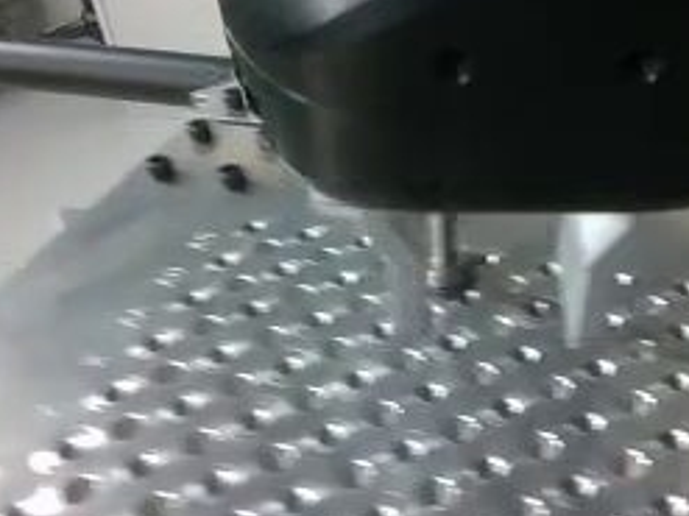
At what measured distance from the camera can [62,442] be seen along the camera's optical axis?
0.217 metres

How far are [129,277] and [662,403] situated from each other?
163 mm

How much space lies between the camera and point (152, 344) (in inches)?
9.62

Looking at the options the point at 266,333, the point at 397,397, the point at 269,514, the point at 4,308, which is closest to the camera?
the point at 269,514

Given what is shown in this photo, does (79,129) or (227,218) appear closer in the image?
(227,218)

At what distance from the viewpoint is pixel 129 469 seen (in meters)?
0.207

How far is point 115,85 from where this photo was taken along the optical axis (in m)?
0.495

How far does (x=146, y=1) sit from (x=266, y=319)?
1685 mm

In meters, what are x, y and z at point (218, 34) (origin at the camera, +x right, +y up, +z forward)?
(-0.255, 0.458, 1.780)

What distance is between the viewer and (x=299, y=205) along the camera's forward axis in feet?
0.973

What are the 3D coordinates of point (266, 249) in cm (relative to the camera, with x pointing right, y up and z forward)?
(-2.5, 0.3, 27.8)

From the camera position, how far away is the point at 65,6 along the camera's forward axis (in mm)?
2145

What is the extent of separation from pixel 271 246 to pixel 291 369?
6.1 centimetres

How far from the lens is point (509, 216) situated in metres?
0.278

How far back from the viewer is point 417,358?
0.746 ft

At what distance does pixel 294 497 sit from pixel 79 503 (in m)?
0.049

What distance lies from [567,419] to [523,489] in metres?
0.024

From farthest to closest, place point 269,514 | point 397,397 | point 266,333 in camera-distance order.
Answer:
point 266,333 → point 397,397 → point 269,514

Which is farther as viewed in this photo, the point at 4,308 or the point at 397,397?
the point at 4,308

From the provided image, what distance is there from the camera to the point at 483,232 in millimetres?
271

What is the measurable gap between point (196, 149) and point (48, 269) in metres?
0.082

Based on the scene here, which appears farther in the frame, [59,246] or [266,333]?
[59,246]

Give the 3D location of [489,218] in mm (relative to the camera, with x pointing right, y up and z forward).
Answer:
(48, 13, 278)
